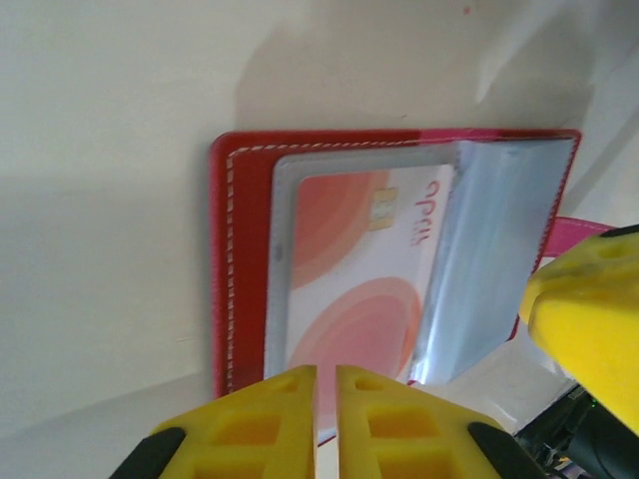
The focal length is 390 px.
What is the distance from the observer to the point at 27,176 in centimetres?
6.2

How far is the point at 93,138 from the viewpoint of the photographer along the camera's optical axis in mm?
65

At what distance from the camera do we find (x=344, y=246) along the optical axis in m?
0.10

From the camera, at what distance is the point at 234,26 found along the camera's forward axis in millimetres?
72

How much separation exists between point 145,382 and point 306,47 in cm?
8.2

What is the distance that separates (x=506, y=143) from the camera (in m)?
0.13

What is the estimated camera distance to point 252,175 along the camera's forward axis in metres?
0.08

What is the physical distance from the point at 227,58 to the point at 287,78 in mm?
14

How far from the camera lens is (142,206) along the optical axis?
0.243 ft

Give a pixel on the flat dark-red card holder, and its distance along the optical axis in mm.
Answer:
(245, 259), 85 mm

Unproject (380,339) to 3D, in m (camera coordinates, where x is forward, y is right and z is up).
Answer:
(0.126, 0.020, -0.032)

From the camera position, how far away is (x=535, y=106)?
0.14 metres

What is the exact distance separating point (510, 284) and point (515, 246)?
2.0 cm

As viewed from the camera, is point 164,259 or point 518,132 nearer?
point 164,259

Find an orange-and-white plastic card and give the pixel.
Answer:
[349,269]

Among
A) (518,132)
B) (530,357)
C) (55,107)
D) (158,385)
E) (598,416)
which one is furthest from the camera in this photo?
(598,416)

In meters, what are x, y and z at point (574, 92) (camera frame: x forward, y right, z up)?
(0.155, 0.102, 0.059)

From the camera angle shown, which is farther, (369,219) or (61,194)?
(369,219)
